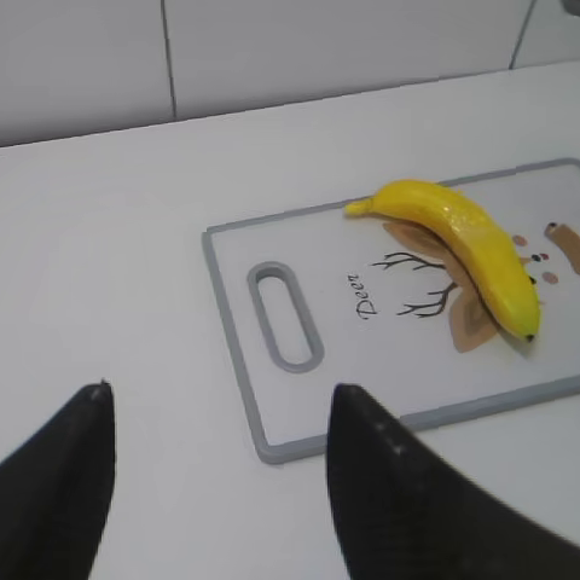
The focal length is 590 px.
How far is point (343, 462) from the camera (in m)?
0.107
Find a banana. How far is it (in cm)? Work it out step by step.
Location: (433, 206)
Edges: (382, 188), (538, 301)
Apparent size = √((538 − 382)² + (301 − 188)²) = 193 px
Real size ≈ 15.9 cm
Distance from the camera = focal length × real size / apparent size = 590 × 15.9 / 193 = 48.6 cm
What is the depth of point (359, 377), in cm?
42.6
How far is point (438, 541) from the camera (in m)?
0.069
